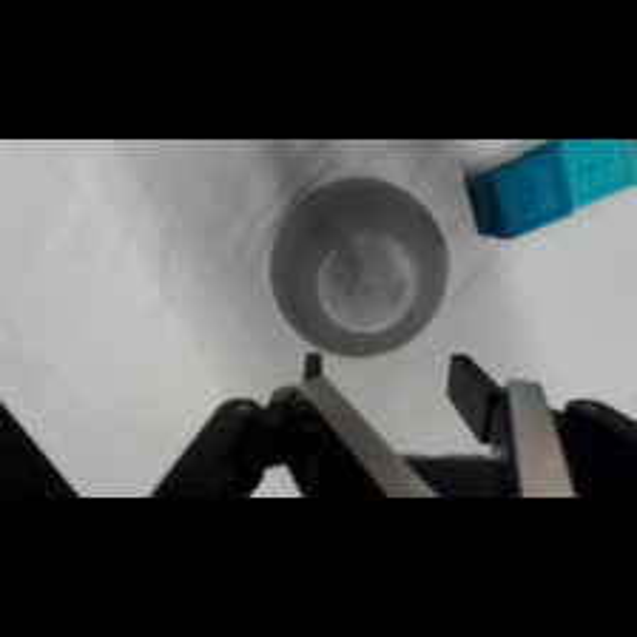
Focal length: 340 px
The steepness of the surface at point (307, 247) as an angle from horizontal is 36 deg.
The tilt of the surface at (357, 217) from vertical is 47 deg.
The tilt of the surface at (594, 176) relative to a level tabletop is 4 deg.
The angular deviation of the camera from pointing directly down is 17 deg.
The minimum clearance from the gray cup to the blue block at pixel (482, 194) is 4.0 cm.
